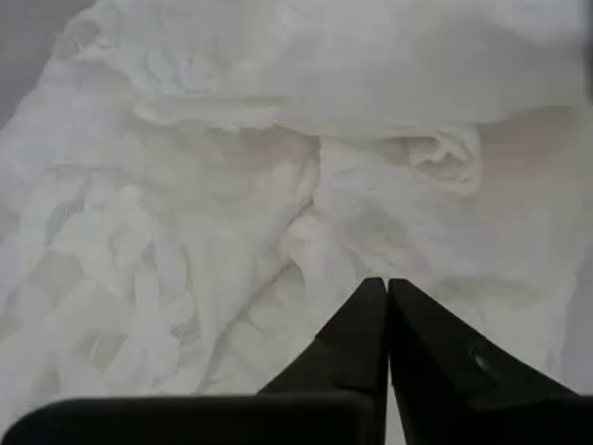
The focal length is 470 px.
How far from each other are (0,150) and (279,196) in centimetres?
12.1

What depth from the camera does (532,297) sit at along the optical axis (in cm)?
20.8

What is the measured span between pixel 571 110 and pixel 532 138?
0.030 metres

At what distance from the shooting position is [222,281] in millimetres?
191

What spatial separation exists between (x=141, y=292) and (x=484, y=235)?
0.152 metres

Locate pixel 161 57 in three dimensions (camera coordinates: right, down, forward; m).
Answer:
(-0.063, -0.078, 0.228)

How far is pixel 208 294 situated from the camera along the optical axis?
0.189 m

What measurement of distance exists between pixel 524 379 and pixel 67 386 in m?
0.167

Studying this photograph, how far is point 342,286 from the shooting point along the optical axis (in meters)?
0.198

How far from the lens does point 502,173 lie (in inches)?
8.97

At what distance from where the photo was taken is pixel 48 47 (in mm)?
235

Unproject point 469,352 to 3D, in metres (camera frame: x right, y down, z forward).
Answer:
(0.026, 0.019, 0.067)

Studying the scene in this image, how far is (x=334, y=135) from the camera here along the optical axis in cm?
22.7

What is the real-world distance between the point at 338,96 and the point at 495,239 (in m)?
0.101

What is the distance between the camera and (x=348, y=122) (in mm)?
223

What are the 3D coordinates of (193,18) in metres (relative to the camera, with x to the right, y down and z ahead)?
(-0.050, -0.100, 0.235)

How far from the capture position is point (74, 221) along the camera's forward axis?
201 millimetres

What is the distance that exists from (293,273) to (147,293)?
0.059 meters
